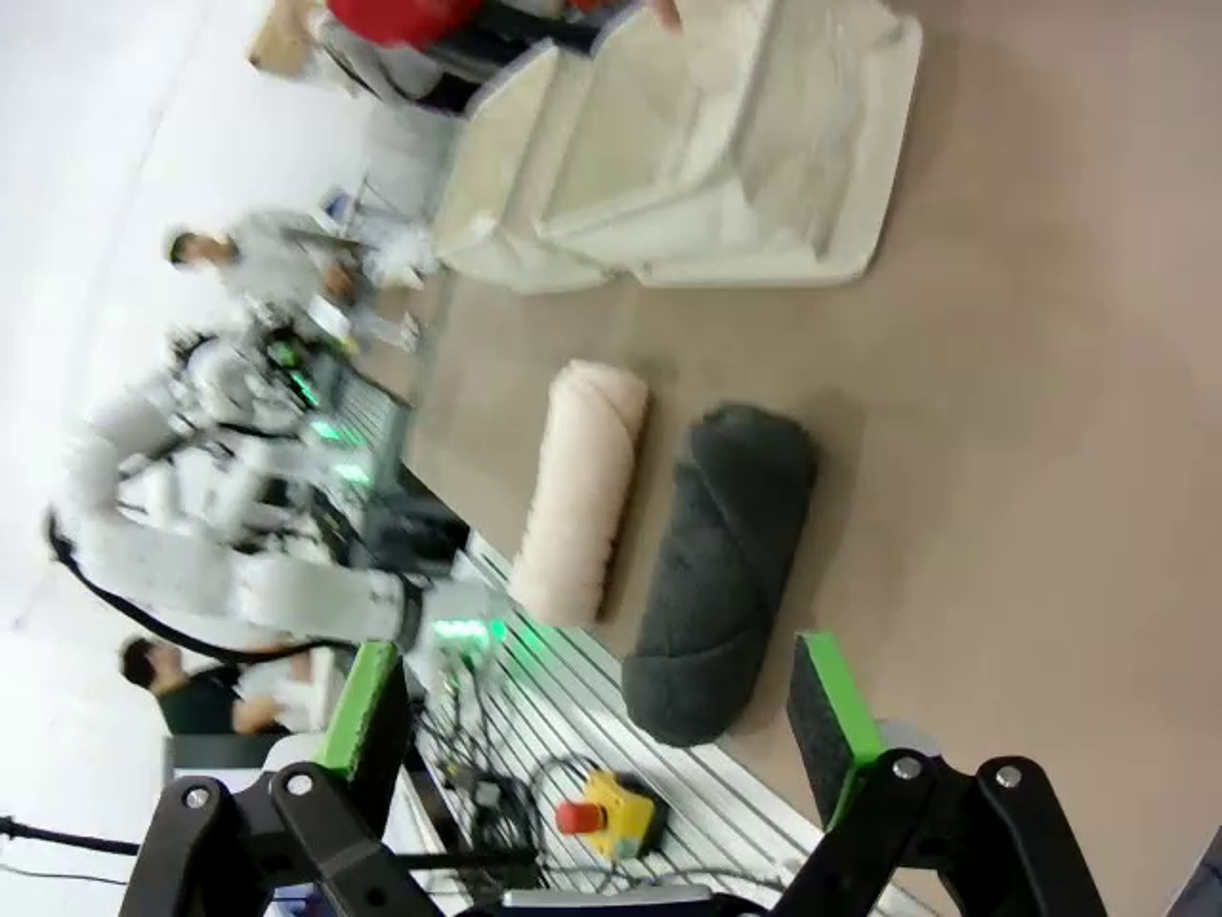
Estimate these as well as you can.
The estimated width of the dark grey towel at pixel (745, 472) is 7.7 cm.
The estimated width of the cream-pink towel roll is 7.1 cm.
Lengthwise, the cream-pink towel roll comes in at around 21.3 cm.
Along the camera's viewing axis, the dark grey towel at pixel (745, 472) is 37.4 cm out.
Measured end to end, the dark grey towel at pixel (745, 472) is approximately 20.3 cm.
